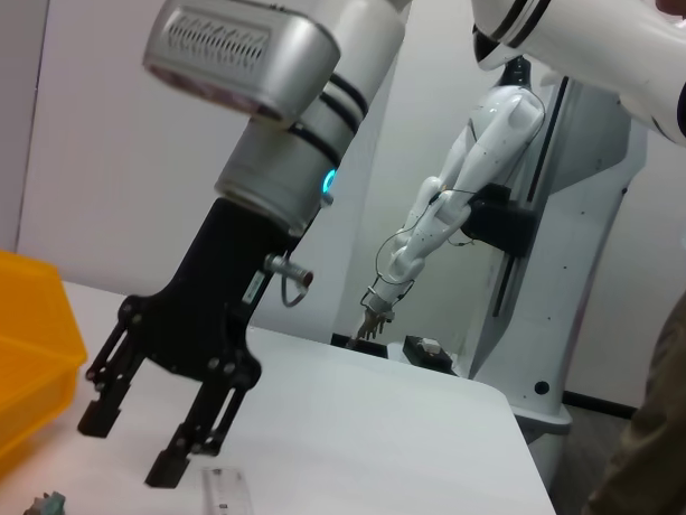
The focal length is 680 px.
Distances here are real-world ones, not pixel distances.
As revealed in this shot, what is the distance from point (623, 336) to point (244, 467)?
108.51 inches

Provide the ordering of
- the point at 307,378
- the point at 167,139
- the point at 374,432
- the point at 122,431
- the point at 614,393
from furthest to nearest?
the point at 614,393 → the point at 167,139 → the point at 307,378 → the point at 374,432 → the point at 122,431

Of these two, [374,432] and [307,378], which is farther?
[307,378]

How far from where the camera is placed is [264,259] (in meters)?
0.395

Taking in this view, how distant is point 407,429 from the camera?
2.112ft

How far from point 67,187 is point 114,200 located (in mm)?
56

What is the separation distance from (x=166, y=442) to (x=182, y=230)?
0.357 metres

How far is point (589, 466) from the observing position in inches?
99.69

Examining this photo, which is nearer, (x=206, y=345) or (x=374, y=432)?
(x=206, y=345)

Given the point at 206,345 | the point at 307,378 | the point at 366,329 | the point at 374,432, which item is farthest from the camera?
the point at 366,329

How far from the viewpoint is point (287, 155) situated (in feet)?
1.269

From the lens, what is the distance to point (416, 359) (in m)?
2.189

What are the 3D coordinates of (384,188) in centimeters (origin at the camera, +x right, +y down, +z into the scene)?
(16.2, -26.9, 266.1)

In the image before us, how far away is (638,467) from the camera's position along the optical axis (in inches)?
60.07

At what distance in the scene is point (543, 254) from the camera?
6.557ft

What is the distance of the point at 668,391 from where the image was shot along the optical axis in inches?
58.64

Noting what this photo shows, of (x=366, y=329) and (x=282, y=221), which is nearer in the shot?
(x=282, y=221)

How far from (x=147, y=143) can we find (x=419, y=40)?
6.271 ft

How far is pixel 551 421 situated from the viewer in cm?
207.0

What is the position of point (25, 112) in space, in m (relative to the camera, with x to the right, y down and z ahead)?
(-0.364, -0.166, 0.786)

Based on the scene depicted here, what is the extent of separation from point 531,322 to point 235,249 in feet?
5.867

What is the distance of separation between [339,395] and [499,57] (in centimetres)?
155.1

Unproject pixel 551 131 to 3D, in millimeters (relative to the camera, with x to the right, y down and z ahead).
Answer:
(593, -359, 1962)
